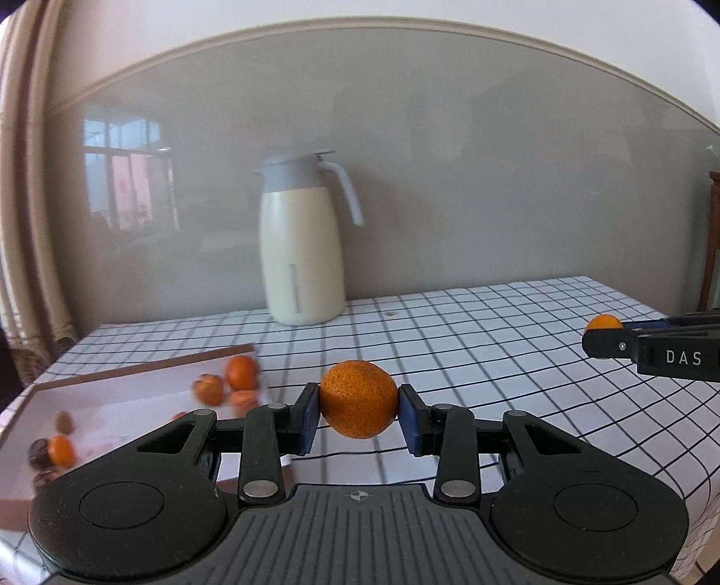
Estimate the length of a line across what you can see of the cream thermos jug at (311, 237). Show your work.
Physical size ≈ 27.1 cm
Edge pixels: (306, 153), (318, 323)
Apparent size = √((318 - 306)² + (323 - 153)²) = 170 px
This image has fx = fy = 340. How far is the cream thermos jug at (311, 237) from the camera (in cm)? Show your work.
Distance = focal length · physical size / apparent size = 340 · 27.1 / 170 = 54.2 cm
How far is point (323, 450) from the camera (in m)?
0.283
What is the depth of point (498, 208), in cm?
62.9
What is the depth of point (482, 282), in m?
0.677
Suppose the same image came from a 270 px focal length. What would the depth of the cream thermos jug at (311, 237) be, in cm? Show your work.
Distance = focal length · physical size / apparent size = 270 · 27.1 / 170 = 43.0 cm
